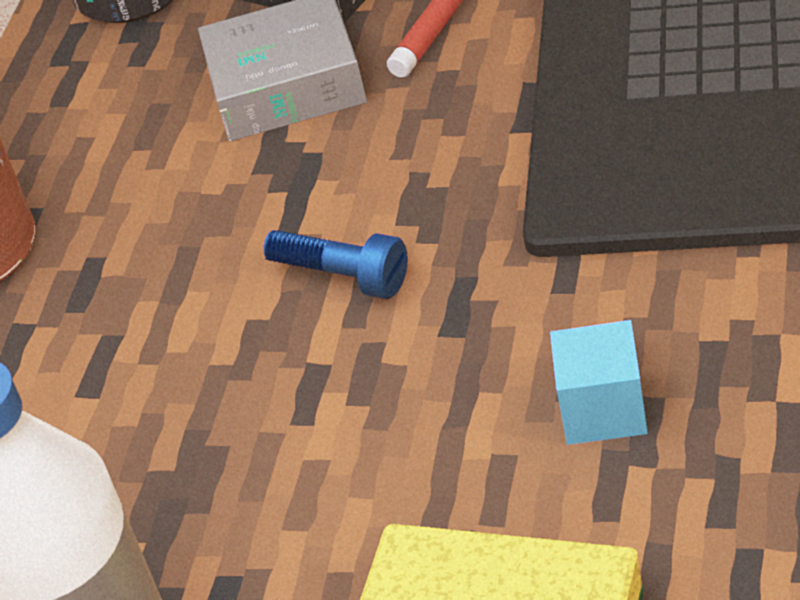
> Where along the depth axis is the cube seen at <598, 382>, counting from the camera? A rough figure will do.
It's roughly 87 cm from the lens.
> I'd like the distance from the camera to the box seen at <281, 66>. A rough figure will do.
Close to 108 cm.
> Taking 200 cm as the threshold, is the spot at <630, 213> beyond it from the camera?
Nope.
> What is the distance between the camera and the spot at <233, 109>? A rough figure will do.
Estimated at 108 cm.
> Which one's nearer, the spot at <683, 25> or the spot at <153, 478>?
Going with the spot at <153, 478>.
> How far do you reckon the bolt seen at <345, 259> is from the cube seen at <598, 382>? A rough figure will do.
Around 16 cm.
